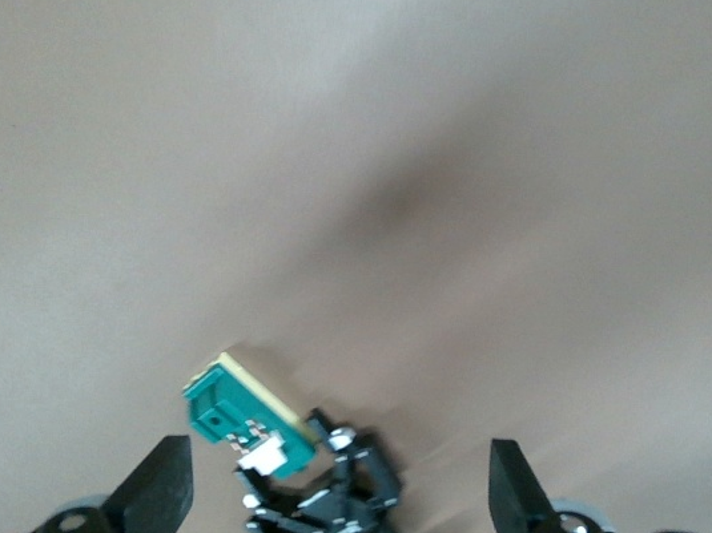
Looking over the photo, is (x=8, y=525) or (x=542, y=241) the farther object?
(x=8, y=525)

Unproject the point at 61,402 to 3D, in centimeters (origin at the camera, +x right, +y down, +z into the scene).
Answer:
(-26.5, 12.2, 47.4)

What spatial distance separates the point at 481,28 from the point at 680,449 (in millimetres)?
411

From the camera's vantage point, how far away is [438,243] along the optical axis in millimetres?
396

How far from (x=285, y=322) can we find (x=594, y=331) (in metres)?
0.256

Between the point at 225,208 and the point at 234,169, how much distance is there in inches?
1.23

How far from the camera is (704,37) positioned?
329mm

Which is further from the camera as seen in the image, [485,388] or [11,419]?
[11,419]

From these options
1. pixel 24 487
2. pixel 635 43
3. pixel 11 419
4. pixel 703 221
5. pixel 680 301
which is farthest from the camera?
pixel 24 487

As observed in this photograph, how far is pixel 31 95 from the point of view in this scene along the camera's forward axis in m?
0.371

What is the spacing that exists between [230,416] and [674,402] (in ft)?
1.250

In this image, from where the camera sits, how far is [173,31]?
34.9 cm

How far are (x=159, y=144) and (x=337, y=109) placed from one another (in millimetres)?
133

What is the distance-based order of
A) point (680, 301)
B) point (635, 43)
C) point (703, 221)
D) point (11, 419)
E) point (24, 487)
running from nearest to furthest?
point (635, 43), point (703, 221), point (680, 301), point (11, 419), point (24, 487)

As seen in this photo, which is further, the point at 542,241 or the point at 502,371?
the point at 502,371

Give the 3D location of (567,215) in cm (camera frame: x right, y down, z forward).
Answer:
(16.0, -3.8, 38.1)

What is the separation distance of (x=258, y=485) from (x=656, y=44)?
17.84 inches

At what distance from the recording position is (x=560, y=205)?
1.241 ft

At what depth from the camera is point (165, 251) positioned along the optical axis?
411mm

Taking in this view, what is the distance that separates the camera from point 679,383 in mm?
431

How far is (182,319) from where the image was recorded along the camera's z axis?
0.434 metres

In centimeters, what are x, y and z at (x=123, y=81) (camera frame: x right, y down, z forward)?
(-16.2, -12.9, 36.4)

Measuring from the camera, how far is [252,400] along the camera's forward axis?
1.364 feet
